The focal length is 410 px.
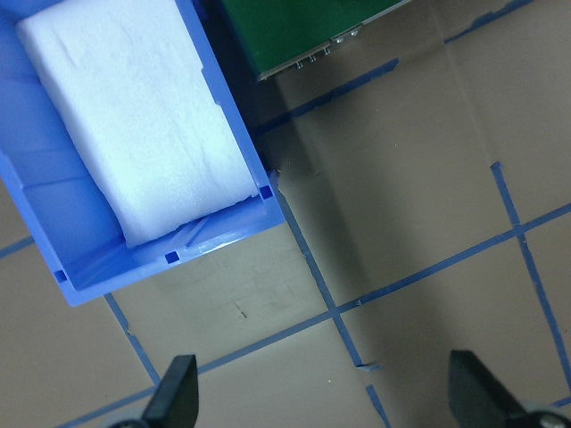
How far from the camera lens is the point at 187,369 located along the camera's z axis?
13.4 centimetres

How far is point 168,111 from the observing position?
0.424 m

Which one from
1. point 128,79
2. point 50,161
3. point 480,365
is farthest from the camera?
point 128,79

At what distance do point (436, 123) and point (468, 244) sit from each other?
15.1 cm

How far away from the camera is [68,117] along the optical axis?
419 millimetres

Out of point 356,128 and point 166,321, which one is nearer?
point 356,128

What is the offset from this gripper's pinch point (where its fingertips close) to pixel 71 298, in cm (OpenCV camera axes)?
(-19.7, 1.4, 19.1)

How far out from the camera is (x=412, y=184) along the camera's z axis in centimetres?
48.0

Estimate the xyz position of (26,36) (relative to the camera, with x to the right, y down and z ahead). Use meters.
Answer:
(-0.259, -0.174, 0.403)

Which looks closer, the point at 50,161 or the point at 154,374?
the point at 50,161

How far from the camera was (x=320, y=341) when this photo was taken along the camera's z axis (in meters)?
0.520

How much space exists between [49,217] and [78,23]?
0.197 meters

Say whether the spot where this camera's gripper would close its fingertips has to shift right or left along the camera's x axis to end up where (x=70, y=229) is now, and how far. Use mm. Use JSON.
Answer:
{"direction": "left", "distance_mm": 211}

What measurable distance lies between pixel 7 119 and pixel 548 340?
64.1 cm

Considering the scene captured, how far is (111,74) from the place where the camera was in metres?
0.416

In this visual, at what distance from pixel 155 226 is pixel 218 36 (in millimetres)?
215

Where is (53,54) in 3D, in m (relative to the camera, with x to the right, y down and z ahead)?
(-0.235, -0.158, 0.411)

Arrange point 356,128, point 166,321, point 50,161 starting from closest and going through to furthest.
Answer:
point 50,161 < point 356,128 < point 166,321

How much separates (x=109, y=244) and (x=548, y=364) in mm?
555

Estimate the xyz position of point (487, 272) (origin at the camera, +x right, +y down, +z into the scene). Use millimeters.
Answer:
(242, 72, 504)

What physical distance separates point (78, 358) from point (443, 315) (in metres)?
0.462

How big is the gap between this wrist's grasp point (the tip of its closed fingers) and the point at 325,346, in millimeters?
378

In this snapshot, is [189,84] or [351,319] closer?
[189,84]

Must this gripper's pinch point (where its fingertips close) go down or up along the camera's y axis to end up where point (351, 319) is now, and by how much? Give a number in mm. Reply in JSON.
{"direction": "down", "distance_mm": 74}

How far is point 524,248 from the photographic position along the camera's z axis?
1.636 feet

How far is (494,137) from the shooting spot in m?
0.470

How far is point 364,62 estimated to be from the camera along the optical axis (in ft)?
1.481
